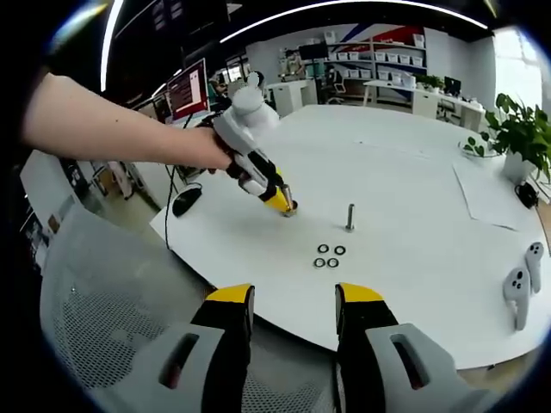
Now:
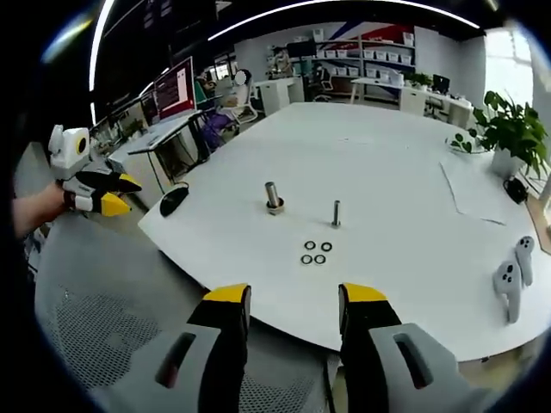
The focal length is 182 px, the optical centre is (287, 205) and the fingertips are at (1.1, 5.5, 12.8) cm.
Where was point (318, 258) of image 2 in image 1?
[331, 261]
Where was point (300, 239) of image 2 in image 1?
[313, 242]
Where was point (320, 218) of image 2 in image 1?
[334, 221]
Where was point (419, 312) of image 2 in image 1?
[427, 320]
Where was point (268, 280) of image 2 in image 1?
[279, 283]
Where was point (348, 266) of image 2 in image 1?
[361, 271]
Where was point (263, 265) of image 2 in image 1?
[274, 268]
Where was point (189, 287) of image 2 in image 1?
[201, 288]
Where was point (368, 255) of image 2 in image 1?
[381, 259]
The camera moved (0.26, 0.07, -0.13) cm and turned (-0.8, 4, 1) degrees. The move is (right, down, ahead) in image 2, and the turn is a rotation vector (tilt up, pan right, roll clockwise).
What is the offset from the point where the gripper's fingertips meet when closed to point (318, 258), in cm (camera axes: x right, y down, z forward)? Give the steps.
Match in image 1: (331, 261)
Lens distortion: small
With the camera's turn undone = (331, 261) rotated by (0.8, -4, -1) degrees = (319, 257)
Parallax in x = 319 − 318 = 1 px, too small to triangulate
Depth by eye ≈ 28.5 cm
Right of the camera ≈ 5.0 cm
Down from the camera ≈ 8.6 cm
Offset = (right, down, depth) − fingertips = (5.0, 8.6, 28.5) − (1.1, 5.5, 12.8) = (3.9, 3.1, 15.7) cm
Would the fingertips close on that exact spot? no
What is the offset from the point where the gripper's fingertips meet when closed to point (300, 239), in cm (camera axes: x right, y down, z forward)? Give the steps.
Match in image 1: (313, 242)
Lens distortion: small
With the camera's turn undone = (313, 242) rotated by (0.8, -4, -1) degrees = (301, 239)
Parallax in x = 301 − 300 = 1 px, too small to triangulate
Depth by eye ≈ 31.8 cm
Right of the camera = (x − centre x) × depth / focal length = (300 − 287) × 31.8 / 182 = 2.3 cm
Down from the camera = (y − centre y) × depth / focal length = (239 − 205) × 31.8 / 182 = 5.9 cm
Offset = (right, down, depth) − fingertips = (2.3, 5.9, 31.8) − (1.1, 5.5, 12.8) = (1.2, 0.4, 19.0) cm
Would the fingertips close on that exact spot? no
